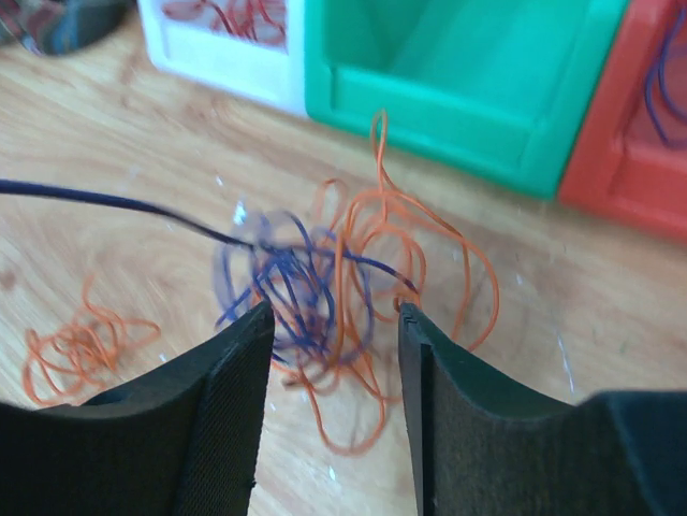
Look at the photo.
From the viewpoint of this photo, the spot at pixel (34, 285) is 0.295 m away.
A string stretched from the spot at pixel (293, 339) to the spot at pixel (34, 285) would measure 0.191 m.
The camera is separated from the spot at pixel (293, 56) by 0.211 m.
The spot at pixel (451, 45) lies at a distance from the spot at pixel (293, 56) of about 0.088 m.
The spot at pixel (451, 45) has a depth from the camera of 0.242 m.
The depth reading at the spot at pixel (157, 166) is 0.292 m.
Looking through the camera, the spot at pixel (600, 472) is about 0.036 m away.
